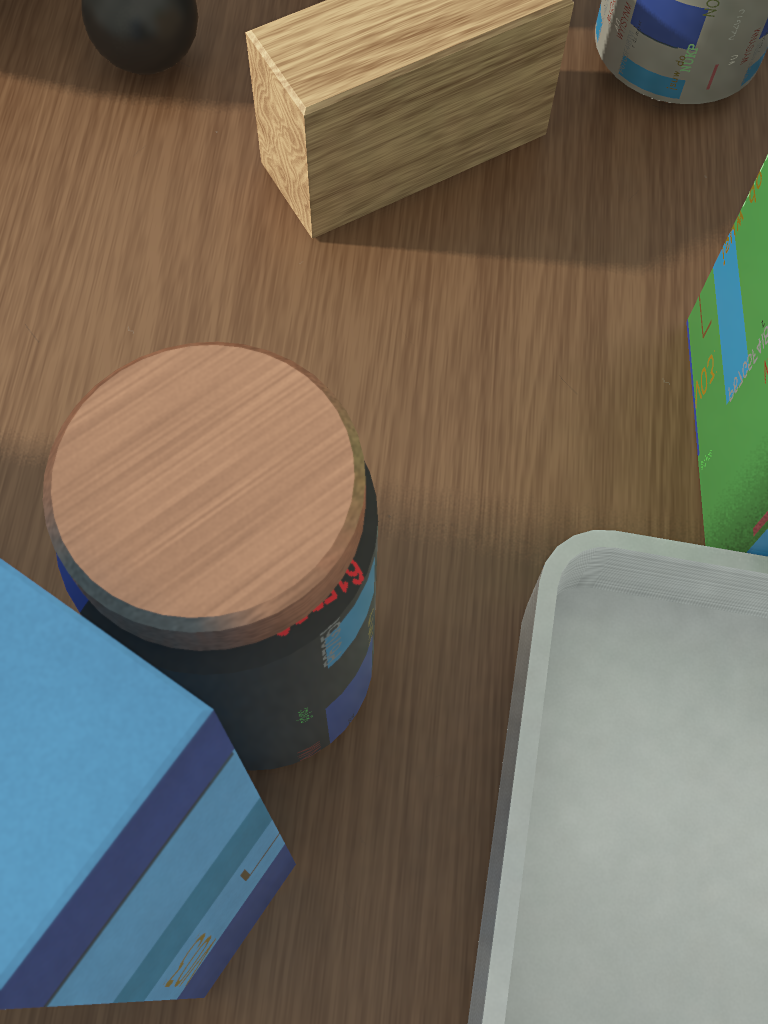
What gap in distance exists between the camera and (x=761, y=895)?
0.282 meters

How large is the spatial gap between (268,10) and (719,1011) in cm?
36.5

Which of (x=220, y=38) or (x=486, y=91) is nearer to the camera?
(x=486, y=91)

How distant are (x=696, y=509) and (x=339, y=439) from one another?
166 mm

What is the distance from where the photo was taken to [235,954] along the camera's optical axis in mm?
277

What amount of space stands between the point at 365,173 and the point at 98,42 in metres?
0.108

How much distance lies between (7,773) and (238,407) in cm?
9.4

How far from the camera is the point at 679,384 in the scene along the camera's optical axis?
0.347 m

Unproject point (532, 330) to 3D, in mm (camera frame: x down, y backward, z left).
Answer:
(-59, -354, -48)

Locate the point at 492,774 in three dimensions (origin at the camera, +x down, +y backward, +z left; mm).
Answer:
(72, -296, -30)

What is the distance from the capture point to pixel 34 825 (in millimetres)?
121

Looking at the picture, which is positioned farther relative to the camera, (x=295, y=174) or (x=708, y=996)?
(x=295, y=174)

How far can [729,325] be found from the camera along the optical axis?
1.016 ft

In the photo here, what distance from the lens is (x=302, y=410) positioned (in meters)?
0.201

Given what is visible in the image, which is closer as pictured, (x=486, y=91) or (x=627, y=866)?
(x=627, y=866)

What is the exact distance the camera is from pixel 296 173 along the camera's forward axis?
347 millimetres

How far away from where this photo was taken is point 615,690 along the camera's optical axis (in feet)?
0.994

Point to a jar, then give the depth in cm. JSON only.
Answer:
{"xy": [225, 538], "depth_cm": 19.1}
